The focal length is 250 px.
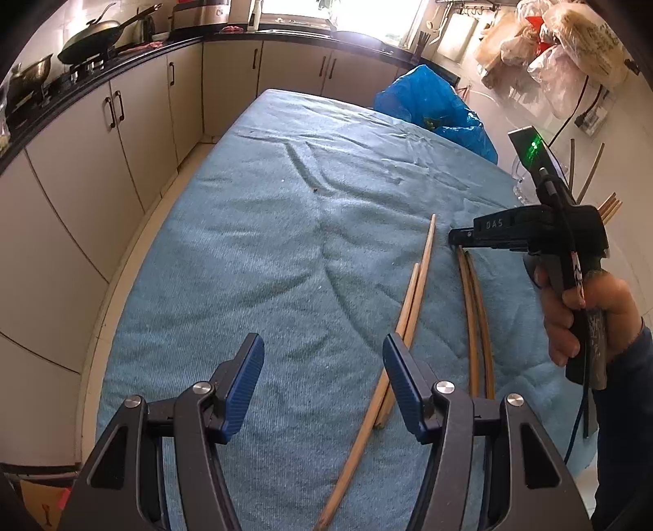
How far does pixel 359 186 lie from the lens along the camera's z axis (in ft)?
0.908

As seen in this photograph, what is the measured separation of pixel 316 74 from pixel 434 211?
125.8 cm

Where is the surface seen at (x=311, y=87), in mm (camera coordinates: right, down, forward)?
(-71, -1030, 1110)

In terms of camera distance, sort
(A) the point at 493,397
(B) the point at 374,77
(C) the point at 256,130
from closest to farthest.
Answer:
(A) the point at 493,397
(C) the point at 256,130
(B) the point at 374,77

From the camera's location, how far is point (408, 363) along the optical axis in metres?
0.086

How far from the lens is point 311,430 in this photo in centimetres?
13.7

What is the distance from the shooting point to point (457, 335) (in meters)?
0.201

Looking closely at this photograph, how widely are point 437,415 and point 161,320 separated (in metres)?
0.173

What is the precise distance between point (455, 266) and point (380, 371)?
15.0 centimetres

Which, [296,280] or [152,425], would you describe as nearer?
[152,425]

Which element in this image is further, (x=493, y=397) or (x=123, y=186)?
(x=123, y=186)

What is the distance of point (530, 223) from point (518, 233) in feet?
0.046

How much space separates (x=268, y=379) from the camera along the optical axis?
0.149 meters

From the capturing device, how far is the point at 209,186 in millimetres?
224

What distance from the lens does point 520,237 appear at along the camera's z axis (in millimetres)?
152

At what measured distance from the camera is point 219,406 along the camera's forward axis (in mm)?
70

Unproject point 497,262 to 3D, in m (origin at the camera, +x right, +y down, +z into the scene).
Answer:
(0.231, -0.014, 0.275)

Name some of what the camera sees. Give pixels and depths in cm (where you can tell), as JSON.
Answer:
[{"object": "wrinkled teal cloth", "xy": [265, 253], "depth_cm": 19.9}, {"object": "blue plastic bag", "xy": [429, 102], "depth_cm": 61.3}, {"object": "wok", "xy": [94, 41]}]
